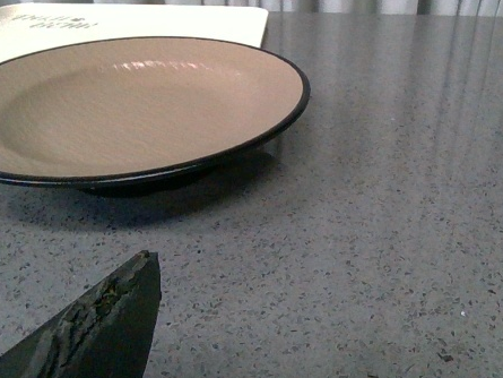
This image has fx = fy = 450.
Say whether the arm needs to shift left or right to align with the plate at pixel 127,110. Left.
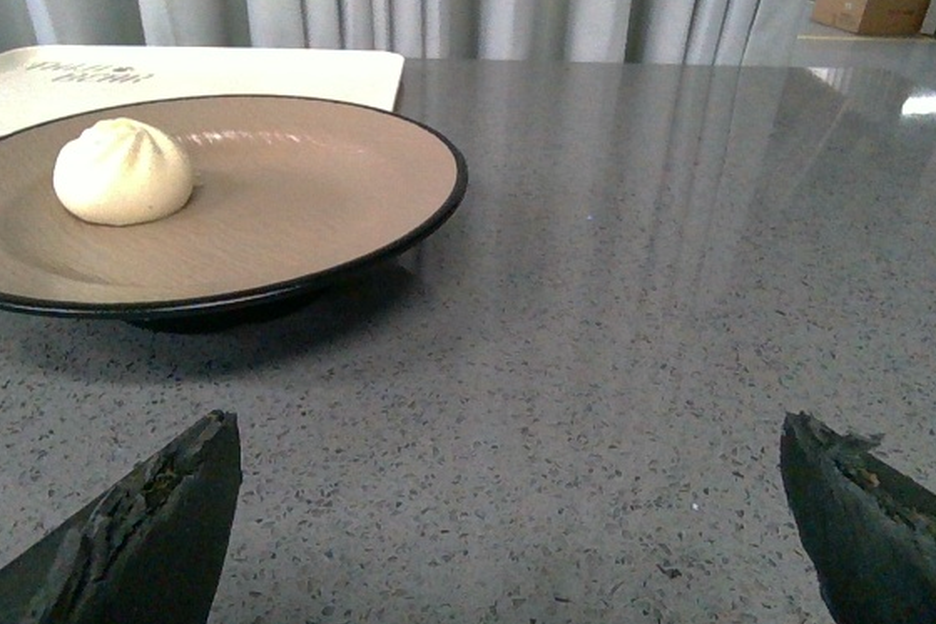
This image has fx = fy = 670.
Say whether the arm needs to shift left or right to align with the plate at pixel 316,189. Left.
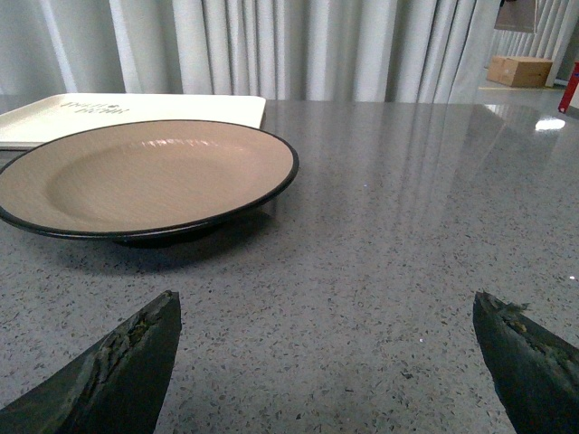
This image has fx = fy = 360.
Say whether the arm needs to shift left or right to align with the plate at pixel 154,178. Left.
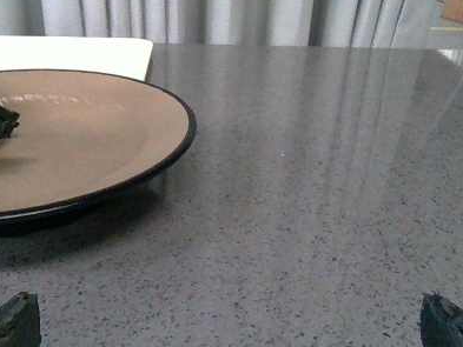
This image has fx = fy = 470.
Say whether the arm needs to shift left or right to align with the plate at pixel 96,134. Left.
